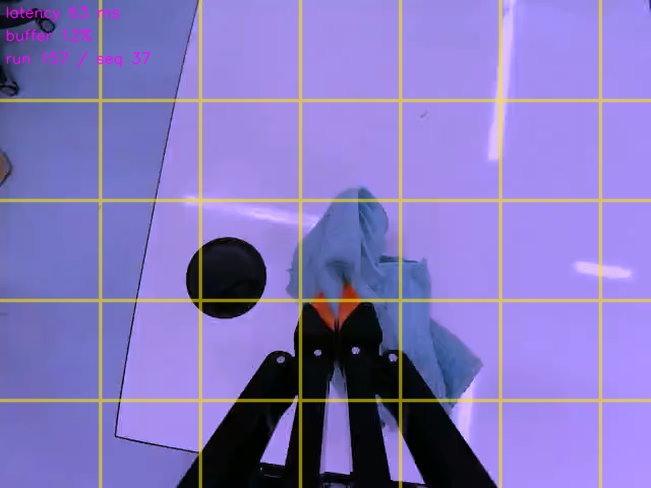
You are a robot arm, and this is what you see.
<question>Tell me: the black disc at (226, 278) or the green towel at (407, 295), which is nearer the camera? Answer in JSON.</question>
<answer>{"value": "green towel"}</answer>
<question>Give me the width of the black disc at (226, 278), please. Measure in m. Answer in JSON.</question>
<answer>{"value_m": 0.085}</answer>
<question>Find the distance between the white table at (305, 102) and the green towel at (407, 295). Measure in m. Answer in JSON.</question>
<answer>{"value_m": 0.243}</answer>
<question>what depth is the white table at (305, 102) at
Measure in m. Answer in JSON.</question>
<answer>{"value_m": 0.280}</answer>
